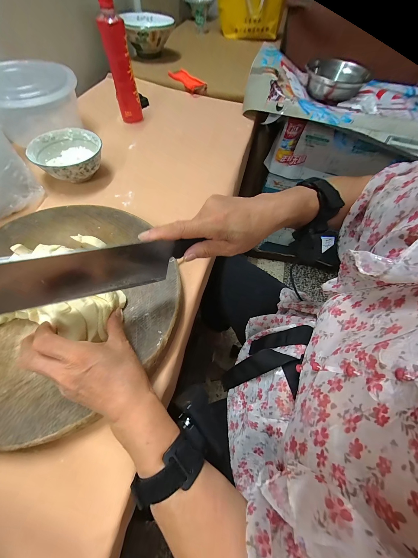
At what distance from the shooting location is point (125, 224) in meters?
0.370

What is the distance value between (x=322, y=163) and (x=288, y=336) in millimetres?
713

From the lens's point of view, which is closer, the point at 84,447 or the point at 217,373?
the point at 84,447

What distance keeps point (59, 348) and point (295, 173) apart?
2.902 feet

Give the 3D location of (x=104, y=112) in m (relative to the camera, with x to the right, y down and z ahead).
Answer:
(-0.317, -0.505, 0.624)

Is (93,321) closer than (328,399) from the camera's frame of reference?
No

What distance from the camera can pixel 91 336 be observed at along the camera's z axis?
0.817ft

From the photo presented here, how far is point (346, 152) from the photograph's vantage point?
0.708m

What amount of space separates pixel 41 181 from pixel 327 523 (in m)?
0.691

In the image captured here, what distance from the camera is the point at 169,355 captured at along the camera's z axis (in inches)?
12.01

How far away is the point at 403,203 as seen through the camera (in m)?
0.225

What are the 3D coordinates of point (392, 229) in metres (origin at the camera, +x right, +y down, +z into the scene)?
(0.212, -0.057, 0.237)

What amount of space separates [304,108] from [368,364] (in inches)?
28.63

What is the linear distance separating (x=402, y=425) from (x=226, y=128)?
827mm

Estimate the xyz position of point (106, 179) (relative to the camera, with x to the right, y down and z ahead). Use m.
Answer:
(-0.246, -0.239, 0.494)

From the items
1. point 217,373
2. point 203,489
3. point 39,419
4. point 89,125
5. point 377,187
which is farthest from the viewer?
point 217,373

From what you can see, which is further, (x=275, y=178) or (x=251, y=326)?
(x=275, y=178)

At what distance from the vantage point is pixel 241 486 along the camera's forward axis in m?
0.305

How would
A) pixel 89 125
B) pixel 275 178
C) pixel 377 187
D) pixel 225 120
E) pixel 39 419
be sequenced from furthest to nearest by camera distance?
pixel 275 178
pixel 225 120
pixel 89 125
pixel 377 187
pixel 39 419

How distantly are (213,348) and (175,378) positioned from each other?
0.700m

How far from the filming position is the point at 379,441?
14.8 cm

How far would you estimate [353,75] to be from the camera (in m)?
0.607

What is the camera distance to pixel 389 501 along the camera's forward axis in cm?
12.9
